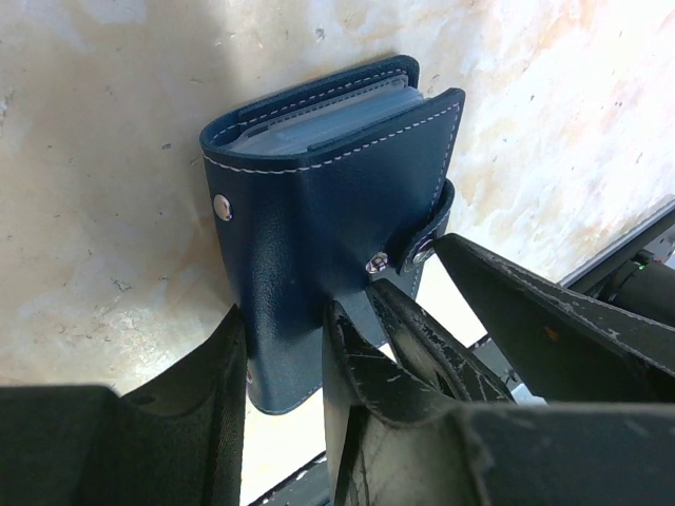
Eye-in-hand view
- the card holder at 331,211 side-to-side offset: 11 millimetres to the right
